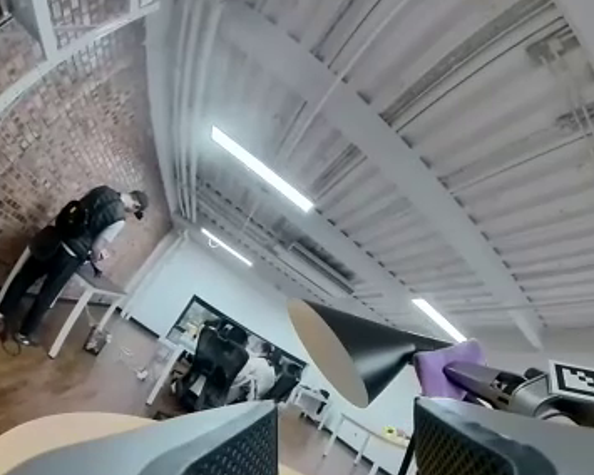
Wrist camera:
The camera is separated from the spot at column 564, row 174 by 122 centimetres.
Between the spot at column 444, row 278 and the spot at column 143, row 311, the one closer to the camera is the spot at column 444, row 278.
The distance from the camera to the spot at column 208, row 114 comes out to 308 centimetres.
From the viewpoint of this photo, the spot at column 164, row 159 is 346 centimetres away.
